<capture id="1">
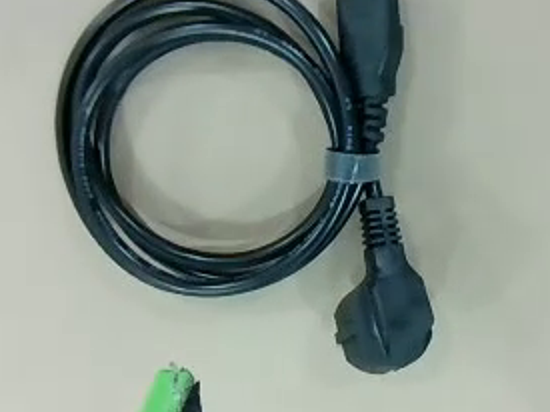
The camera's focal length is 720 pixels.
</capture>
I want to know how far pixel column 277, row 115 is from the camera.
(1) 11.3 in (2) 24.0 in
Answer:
1
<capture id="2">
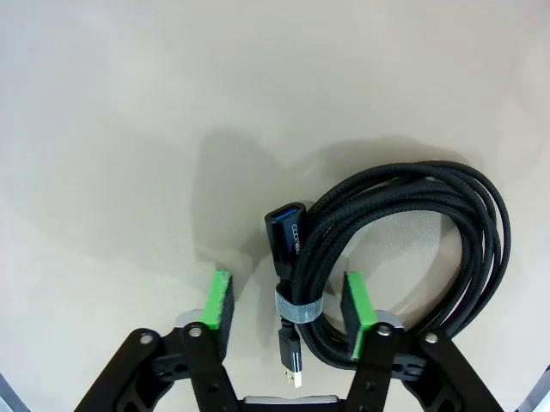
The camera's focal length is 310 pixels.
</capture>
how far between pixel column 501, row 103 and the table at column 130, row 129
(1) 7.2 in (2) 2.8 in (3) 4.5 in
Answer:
1
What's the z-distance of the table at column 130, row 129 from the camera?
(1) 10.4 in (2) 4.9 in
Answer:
2
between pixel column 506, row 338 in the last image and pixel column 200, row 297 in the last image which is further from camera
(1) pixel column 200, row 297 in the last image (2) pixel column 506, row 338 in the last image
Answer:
2
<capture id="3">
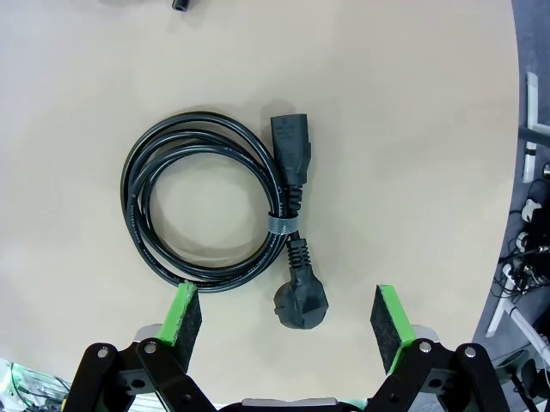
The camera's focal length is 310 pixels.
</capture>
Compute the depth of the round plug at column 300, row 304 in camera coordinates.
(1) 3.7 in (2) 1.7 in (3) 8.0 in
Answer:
3
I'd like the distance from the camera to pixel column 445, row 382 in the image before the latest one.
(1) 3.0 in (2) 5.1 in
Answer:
1
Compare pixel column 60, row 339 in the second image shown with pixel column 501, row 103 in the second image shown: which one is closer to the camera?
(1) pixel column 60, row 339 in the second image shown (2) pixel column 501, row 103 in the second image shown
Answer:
2
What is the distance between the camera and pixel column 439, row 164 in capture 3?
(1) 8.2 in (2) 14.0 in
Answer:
1
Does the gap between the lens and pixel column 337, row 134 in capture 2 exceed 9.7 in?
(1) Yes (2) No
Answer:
2
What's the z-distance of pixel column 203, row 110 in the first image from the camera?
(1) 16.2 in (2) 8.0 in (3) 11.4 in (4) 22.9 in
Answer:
3
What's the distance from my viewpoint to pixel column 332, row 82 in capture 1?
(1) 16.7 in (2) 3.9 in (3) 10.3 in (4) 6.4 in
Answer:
3
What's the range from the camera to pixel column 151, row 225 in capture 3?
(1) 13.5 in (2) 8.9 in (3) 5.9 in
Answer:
2
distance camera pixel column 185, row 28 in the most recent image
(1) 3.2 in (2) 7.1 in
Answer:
2
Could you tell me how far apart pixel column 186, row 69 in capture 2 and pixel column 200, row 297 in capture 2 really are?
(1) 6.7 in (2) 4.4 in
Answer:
2
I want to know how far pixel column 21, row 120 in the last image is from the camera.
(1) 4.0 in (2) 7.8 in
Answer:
2
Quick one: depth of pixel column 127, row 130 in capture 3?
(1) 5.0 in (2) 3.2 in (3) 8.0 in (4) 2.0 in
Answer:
3
